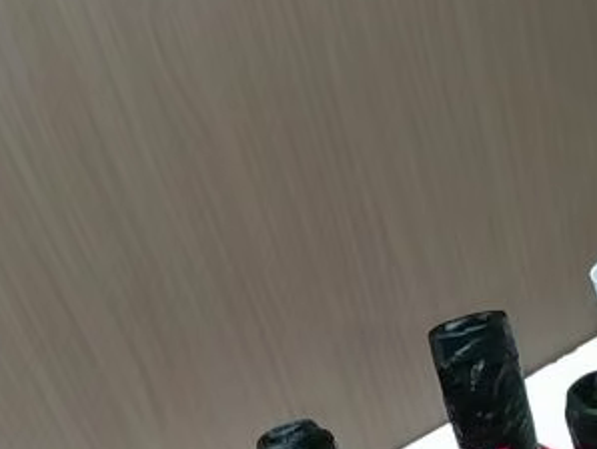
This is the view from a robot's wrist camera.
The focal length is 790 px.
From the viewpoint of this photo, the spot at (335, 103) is 585 millimetres away.
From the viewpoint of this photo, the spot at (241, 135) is 562 millimetres away.
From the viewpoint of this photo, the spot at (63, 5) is 510 millimetres away.
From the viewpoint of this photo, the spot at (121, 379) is 548 millimetres away.
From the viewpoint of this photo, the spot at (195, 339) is 564 millimetres away.
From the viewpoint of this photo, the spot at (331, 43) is 579 millimetres away.
